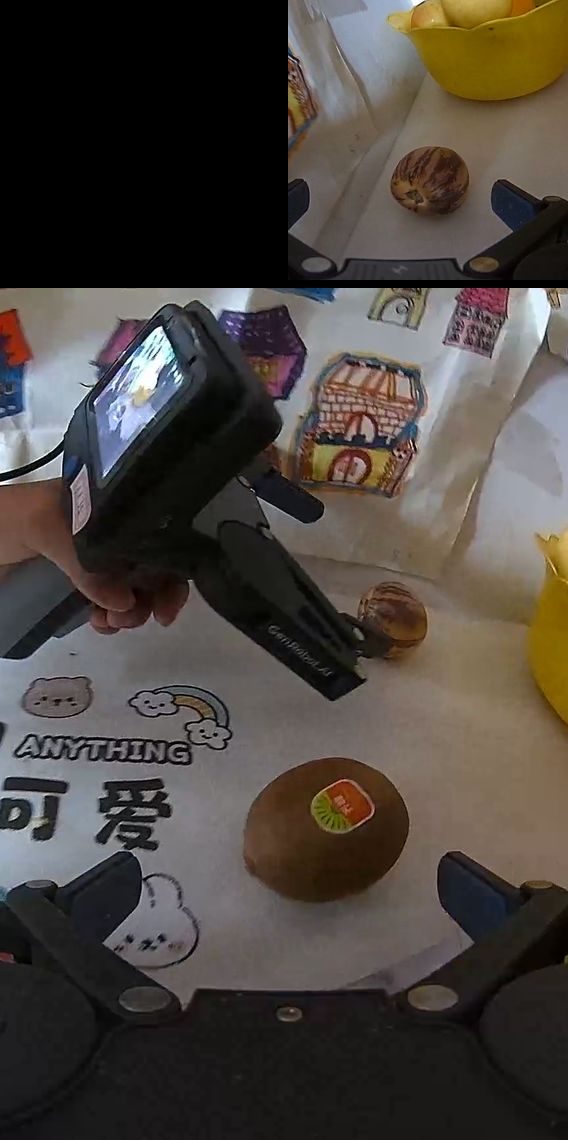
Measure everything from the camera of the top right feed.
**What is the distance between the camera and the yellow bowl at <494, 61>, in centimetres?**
22.5 centimetres

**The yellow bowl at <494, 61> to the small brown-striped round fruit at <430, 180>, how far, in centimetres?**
11.5 centimetres

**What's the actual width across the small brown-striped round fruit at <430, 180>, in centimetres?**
5.0 centimetres

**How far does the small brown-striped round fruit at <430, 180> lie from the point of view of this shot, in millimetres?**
171 millimetres

